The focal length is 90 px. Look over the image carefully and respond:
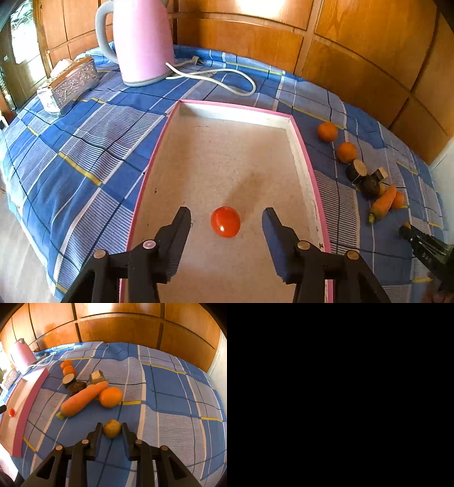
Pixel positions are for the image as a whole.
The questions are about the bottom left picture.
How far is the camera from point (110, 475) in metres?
0.090

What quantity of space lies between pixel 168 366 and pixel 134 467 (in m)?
0.299

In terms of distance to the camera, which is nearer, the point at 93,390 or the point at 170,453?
the point at 170,453

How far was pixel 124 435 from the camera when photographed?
3.68 inches

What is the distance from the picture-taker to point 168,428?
0.418ft

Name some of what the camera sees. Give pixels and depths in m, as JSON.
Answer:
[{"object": "rough-skinned yellow fruit", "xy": [112, 428], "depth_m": 0.109}]

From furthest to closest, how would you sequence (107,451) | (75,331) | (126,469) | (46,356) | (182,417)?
1. (46,356)
2. (75,331)
3. (182,417)
4. (107,451)
5. (126,469)

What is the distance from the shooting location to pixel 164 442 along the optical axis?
113mm

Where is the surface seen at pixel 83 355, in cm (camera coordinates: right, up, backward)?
(-10.8, 17.8, -28.8)

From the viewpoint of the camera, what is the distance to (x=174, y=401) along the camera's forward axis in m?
0.158

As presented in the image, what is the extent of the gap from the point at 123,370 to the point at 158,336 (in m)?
0.275

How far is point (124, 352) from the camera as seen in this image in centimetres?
25.3

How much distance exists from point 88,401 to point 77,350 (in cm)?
31.3

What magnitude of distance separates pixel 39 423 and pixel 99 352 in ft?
0.938

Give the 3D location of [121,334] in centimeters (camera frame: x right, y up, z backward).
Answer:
(4.4, 30.4, -30.5)

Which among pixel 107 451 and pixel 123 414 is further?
pixel 123 414

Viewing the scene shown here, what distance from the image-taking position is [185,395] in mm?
165

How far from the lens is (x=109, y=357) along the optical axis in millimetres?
261
